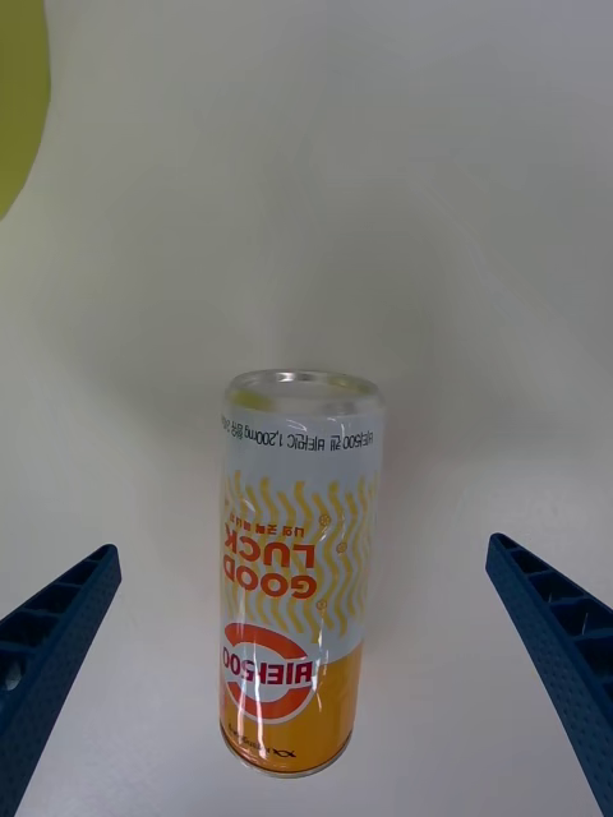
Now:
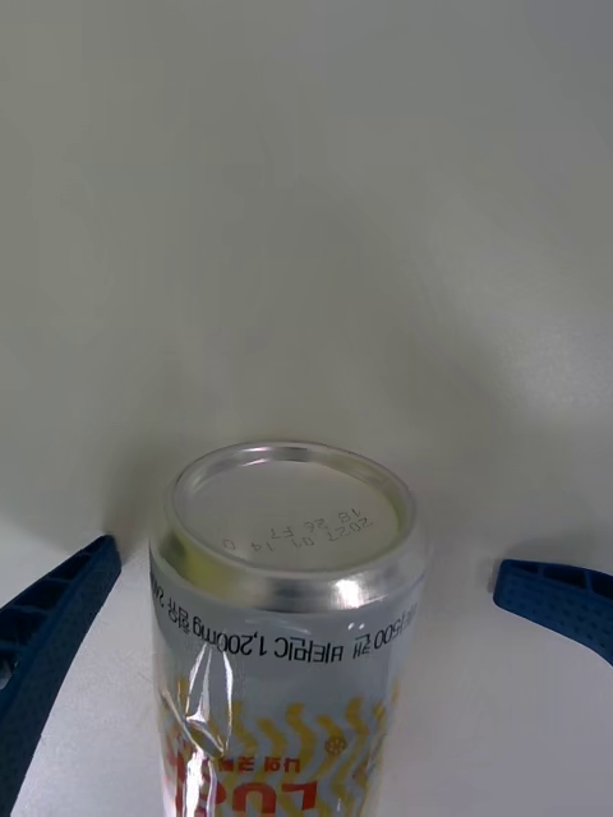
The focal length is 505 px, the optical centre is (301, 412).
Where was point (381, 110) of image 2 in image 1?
[354, 172]
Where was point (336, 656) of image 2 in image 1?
[320, 447]
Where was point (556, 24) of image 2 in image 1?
[444, 126]
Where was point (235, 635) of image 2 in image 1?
[266, 432]
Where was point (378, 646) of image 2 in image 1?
[346, 447]
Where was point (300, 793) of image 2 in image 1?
[304, 553]
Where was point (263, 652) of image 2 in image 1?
[281, 444]
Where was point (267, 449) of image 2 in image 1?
[291, 374]
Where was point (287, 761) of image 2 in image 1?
[296, 529]
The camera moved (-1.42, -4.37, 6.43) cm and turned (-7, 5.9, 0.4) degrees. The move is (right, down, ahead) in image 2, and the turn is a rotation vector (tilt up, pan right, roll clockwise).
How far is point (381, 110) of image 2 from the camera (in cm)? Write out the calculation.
Match in image 1: (354, 172)
Lens distortion: small
Corrected for the turn = (354, 172) rotated by (7, -5.9, -0.4) degrees = (302, 93)
Disparity in x = 302 - 381 = -79 px
Pixels from centre = 302 - 301 = 1 px
Depth = (focal length * move right - pixels from centre * move ahead) / disparity = (505 * (-1.42) - 1 * 6.43) / (-79) = (-717.1 - 6.43) / (-79) = -723.53 / (-79) = 9.2 cm
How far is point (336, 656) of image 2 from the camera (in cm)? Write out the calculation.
Match in image 1: (320, 447)
Lens distortion: small
Corrected for the turn = (320, 447) rotated by (7, -5.9, -0.4) degrees = (268, 385)
Disparity in y = 385 - 656 = -271 px
Pixels from centre = 385 - 412 = -27 px
Depth = (focal length * move down - pixels from centre * move ahead) / disparity = (505 * (-4.37) - (-27) * 6.43) / (-271) = (-2206.85 - (-173.61)) / (-271) = -2033.24 / (-271) = 7.5 cm
